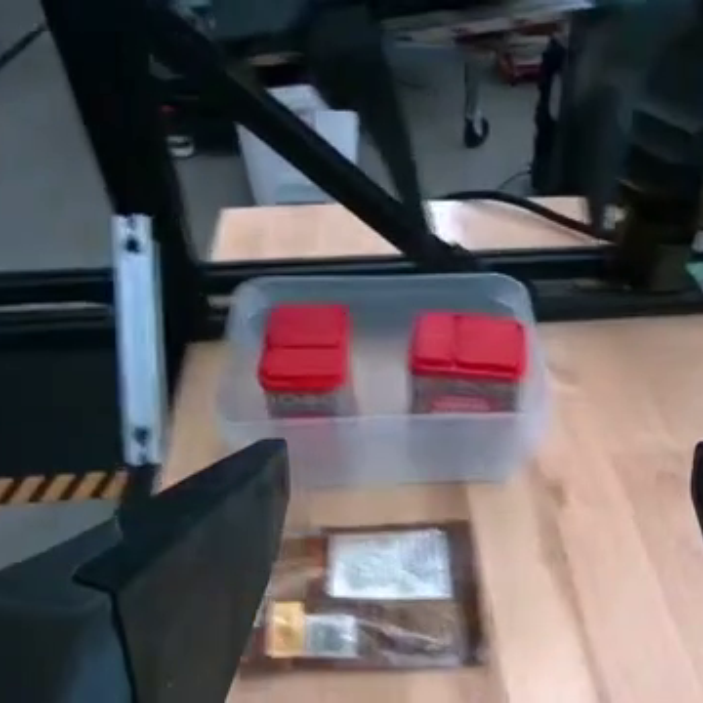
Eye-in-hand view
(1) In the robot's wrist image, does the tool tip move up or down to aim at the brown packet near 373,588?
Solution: Down
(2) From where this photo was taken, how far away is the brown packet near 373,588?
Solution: 32.2 cm
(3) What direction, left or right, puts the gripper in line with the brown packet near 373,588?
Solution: Left
